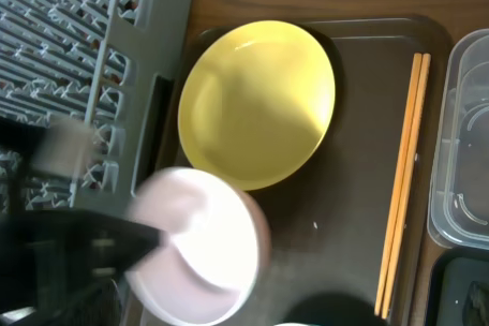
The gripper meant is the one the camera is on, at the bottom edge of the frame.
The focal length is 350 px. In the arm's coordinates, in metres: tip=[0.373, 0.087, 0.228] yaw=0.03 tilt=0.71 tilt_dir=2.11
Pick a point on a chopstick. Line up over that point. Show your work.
Chopstick: pixel (423, 60)
Where the gripper would land: (391, 267)
Offset right in the picture: about 0.039 m
Offset up in the picture: about 0.186 m
Picture right, in the arm's axes = (cos(yaw), sin(yaw)) = (cos(0.03), sin(0.03)) = (1.000, 0.030)
Picture up, in the arm's axes = (-sin(yaw), cos(yaw)) = (-0.030, 1.000)
Move = offset right * picture right + offset up * picture up = 0.039 * (1.000, 0.030) + 0.186 * (-0.030, 1.000) = (0.033, 0.187) m
Target = tip + move = (0.373, 0.087) + (0.033, 0.187) = (0.406, 0.274) m
Length of the move = sqrt(0.033^2 + 0.187^2) = 0.190 m
Already lined up (within 0.02 m)? 0.190 >= 0.02, so no
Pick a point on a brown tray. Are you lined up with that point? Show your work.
Brown tray: pixel (315, 287)
Where the gripper would land: (391, 267)
Offset right in the picture: about -0.071 m
Offset up in the picture: about -0.021 m
Picture right, in the arm's axes = (cos(yaw), sin(yaw)) = (cos(0.03), sin(0.03)) = (1.000, 0.030)
Picture up, in the arm's axes = (-sin(yaw), cos(yaw)) = (-0.030, 1.000)
Move = offset right * picture right + offset up * picture up = -0.071 * (1.000, 0.030) + (-0.021) * (-0.030, 1.000) = (-0.070, -0.023) m
Target = tip + move = (0.373, 0.087) + (-0.070, -0.023) = (0.303, 0.064) m
Length of the move = sqrt((-0.070)^2 + (-0.023)^2) = 0.074 m
Lined up (within 0.02 m)? 0.074 >= 0.02, so no
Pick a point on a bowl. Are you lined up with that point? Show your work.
Bowl: pixel (191, 280)
Where the gripper would land: (391, 267)
Offset right in the picture: about -0.152 m
Offset up in the picture: about -0.010 m
Picture right, in the arm's axes = (cos(yaw), sin(yaw)) = (cos(0.03), sin(0.03)) = (1.000, 0.030)
Picture up, in the arm's axes = (-sin(yaw), cos(yaw)) = (-0.030, 1.000)
Move = offset right * picture right + offset up * picture up = -0.152 * (1.000, 0.030) + (-0.010) * (-0.030, 1.000) = (-0.152, -0.015) m
Target = tip + move = (0.373, 0.087) + (-0.152, -0.015) = (0.221, 0.072) m
Length of the move = sqrt((-0.152)^2 + (-0.015)^2) = 0.153 m
Lined up (within 0.02 m)? 0.153 >= 0.02, so no
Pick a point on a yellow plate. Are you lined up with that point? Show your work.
Yellow plate: pixel (258, 97)
Where the gripper would land: (391, 267)
Offset right in the picture: about -0.132 m
Offset up in the picture: about 0.180 m
Picture right, in the arm's axes = (cos(yaw), sin(yaw)) = (cos(0.03), sin(0.03)) = (1.000, 0.030)
Picture up, in the arm's axes = (-sin(yaw), cos(yaw)) = (-0.030, 1.000)
Move = offset right * picture right + offset up * picture up = -0.132 * (1.000, 0.030) + 0.180 * (-0.030, 1.000) = (-0.137, 0.176) m
Target = tip + move = (0.373, 0.087) + (-0.137, 0.176) = (0.236, 0.263) m
Length of the move = sqrt((-0.137)^2 + 0.176^2) = 0.223 m
Lined up (within 0.02 m)? 0.223 >= 0.02, so no
